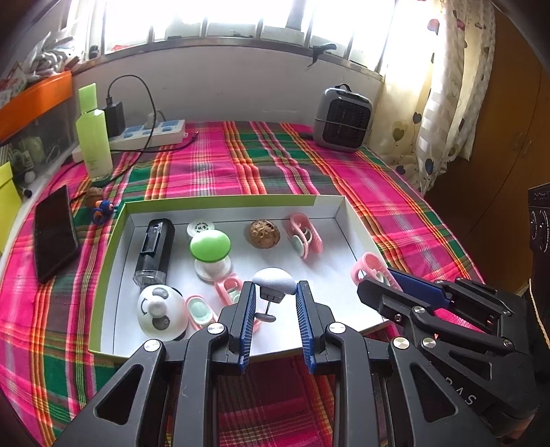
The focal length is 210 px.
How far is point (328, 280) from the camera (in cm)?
19.5
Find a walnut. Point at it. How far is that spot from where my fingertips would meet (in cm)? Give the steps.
Where the fingertips would meet: pixel (274, 288), depth ~ 13.1 cm
Walnut: pixel (264, 234), depth ~ 19.0 cm
Ahead = object depth - fingertip depth = 19.0 - 13.1 = 5.9 cm
Right of the fingertips ~ -1.0 cm
Down from the fingertips ~ -3.4 cm
Straight-line distance = sqrt(ahead**2 + right**2 + down**2) = sqrt(5.9**2 + (-1.0)**2 + (-3.4)**2) = 6.9 cm
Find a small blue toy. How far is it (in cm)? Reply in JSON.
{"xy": [101, 208], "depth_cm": 18.5}
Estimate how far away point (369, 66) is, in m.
0.49
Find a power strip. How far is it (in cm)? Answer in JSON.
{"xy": [167, 135], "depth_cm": 32.2}
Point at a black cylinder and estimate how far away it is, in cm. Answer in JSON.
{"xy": [155, 251], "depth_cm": 15.7}
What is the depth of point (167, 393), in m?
0.05
